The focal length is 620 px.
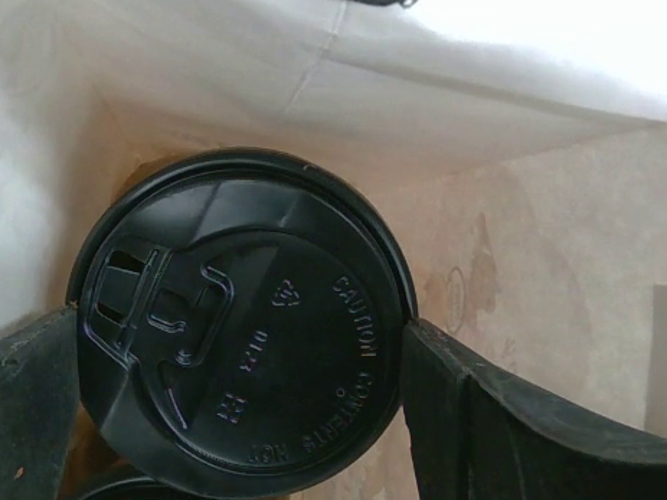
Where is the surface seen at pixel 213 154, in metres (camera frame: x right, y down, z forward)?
(-0.028, -0.022, 0.141)

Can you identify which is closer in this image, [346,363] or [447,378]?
[447,378]

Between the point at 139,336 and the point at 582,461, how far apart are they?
0.328 ft

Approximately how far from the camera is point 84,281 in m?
0.135

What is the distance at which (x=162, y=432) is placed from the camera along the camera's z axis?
0.459 ft

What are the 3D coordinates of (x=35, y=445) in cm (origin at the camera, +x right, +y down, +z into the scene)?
(-5.6, 3.7, 11.1)

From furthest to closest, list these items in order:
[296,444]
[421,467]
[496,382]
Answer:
[296,444] → [421,467] → [496,382]

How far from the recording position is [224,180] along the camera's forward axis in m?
0.139

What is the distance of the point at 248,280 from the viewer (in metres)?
0.141

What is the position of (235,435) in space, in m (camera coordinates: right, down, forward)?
(-0.023, 0.044, 0.144)

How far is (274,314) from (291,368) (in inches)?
0.52

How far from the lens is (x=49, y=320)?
4.98 inches

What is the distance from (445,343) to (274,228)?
0.046 metres

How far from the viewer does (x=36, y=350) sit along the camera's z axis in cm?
11.3

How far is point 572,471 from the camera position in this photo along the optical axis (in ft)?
0.215

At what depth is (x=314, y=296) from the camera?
0.143m

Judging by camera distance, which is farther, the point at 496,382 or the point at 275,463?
the point at 275,463

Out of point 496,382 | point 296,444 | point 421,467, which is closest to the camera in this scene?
point 496,382

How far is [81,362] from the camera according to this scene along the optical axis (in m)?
0.137

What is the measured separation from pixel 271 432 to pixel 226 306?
0.105 ft

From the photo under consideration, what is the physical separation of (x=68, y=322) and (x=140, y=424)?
0.096 ft

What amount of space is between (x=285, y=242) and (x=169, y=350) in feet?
0.120
